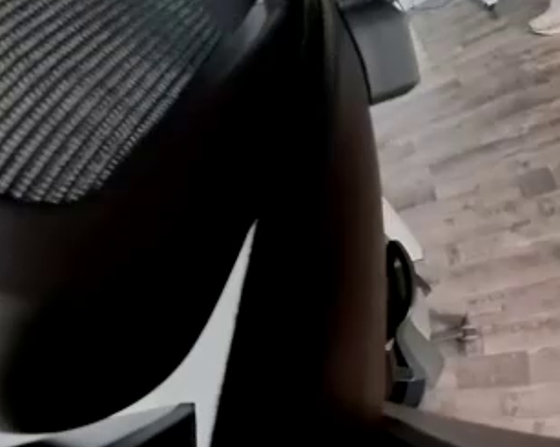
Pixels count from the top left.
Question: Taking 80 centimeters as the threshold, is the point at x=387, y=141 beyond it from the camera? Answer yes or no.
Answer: Yes.

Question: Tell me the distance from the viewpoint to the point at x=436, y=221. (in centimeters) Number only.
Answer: 100.2

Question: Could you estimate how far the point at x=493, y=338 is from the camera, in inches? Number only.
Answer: 26.6

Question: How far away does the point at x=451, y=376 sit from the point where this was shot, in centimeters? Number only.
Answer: 70.8

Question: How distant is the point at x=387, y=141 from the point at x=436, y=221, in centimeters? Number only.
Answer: 55.7

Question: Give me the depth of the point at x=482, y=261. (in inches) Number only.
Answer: 31.9

